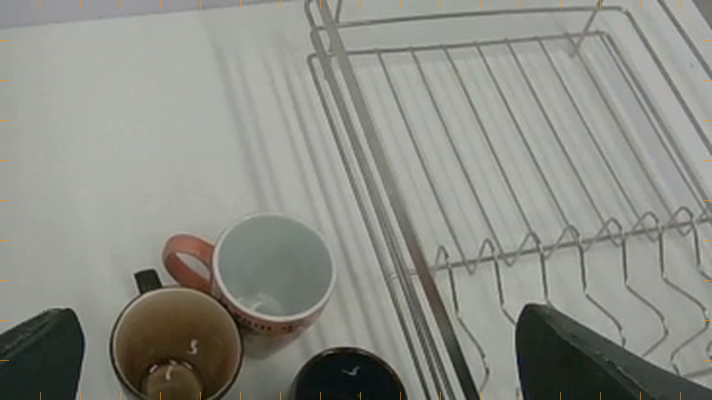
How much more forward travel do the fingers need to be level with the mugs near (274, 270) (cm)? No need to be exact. 18cm.
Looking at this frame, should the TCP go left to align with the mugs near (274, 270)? Yes.
